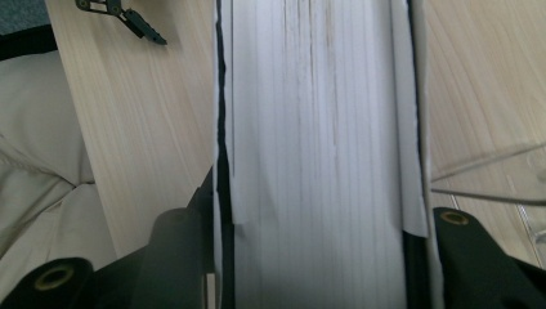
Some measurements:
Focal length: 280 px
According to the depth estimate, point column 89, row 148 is 26.6 cm from the camera.
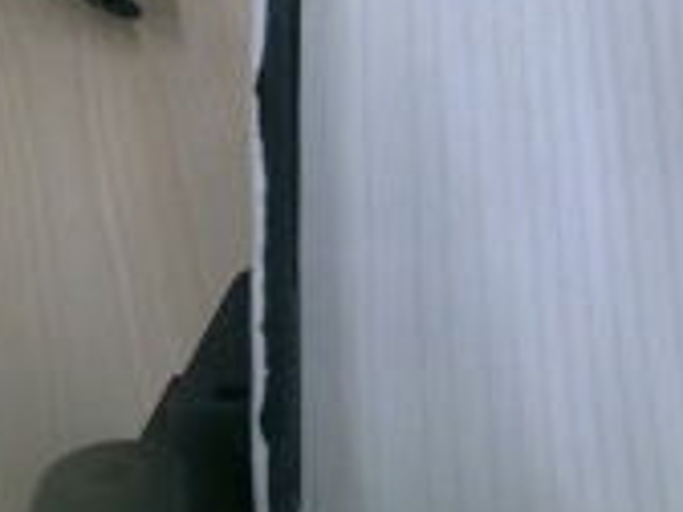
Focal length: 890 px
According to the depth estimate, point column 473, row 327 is 7.8 cm from the camera.
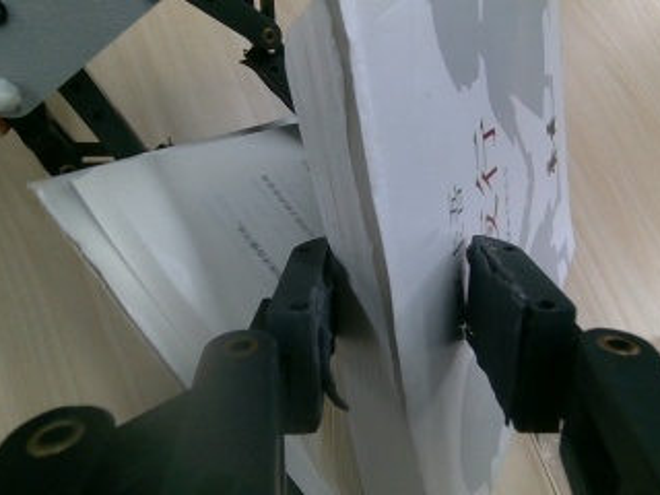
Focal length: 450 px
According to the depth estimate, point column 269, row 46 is 16.3 cm from the camera.
